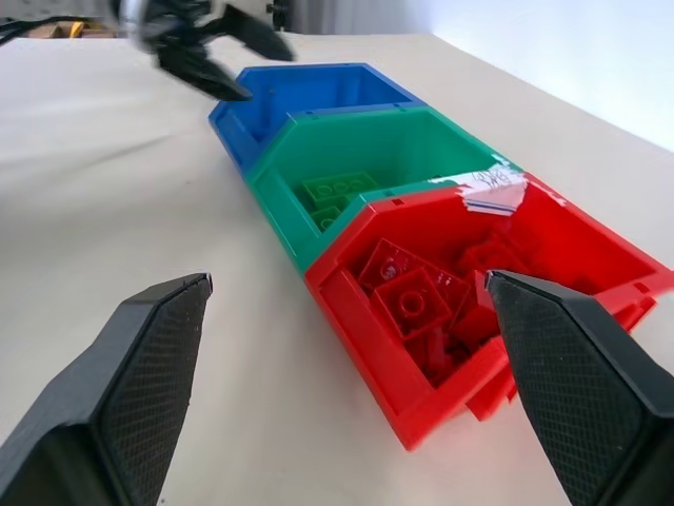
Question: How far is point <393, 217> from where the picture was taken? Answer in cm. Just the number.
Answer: 25.3

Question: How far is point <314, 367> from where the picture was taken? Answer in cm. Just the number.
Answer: 24.7

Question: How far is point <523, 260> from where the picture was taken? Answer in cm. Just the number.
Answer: 29.1

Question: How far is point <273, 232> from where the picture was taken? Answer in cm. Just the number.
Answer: 33.3

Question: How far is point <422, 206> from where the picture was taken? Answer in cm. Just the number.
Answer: 26.0

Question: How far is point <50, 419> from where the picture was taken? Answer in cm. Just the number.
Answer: 5.6

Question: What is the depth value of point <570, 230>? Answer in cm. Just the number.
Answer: 27.8

